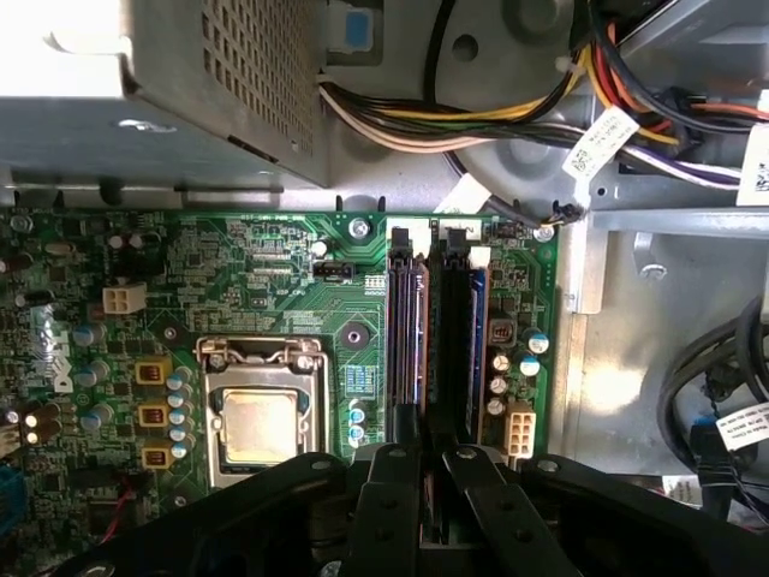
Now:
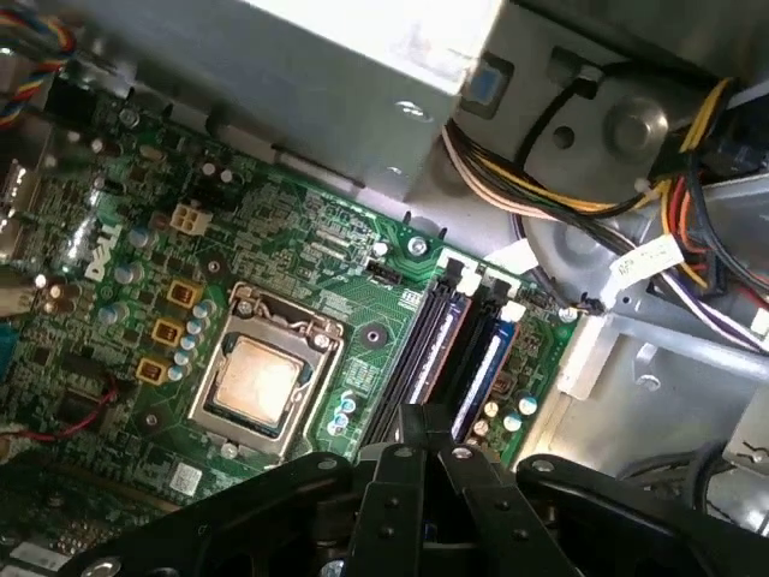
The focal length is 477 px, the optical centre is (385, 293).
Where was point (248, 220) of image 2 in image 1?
[181, 274]
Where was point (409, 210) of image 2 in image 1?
[338, 195]
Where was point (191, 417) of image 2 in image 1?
[214, 485]
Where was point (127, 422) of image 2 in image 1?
[159, 511]
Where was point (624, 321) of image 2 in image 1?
[605, 217]
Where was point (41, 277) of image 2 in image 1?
[12, 412]
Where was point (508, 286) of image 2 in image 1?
[466, 231]
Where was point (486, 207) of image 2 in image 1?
[413, 158]
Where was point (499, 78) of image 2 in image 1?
[371, 16]
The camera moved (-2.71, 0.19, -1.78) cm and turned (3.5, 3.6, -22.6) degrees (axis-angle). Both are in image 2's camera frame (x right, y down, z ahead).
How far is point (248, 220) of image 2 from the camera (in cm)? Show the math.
Same point in image 1: (181, 274)
Lens distortion: small
With the camera's turn undone = (181, 274) rotated by (-3.5, -3.6, 22.6) degrees = (165, 218)
Shift in x = 165 − 248 = -83 px
Pixels from centre = 165 − 385 = -220 px
Depth = (focal length × move right − pixels from centre × move ahead) ÷ shift = (477 × (-2.71) − (-220) × (-1.78)) ÷ (-83) = (-1292.67 − 391.6) ÷ (-83) = -1684.27 ÷ (-83) = 20.3 cm
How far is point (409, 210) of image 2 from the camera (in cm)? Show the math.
Same point in image 1: (338, 195)
Lens distortion: small
With the camera's turn undone = (338, 195) rotated by (-3.5, -3.6, 22.6) degrees = (345, 208)
Shift in x = 345 − 409 = -64 px
Pixels from centre = 345 − 385 = -40 px
Depth = (focal length × move right − pixels from centre × move ahead) ÷ shift = (477 × (-2.71) − (-40) × (-1.78)) ÷ (-64) = (-1292.67 − 71.2) ÷ (-64) = -1363.87 ÷ (-64) = 21.3 cm
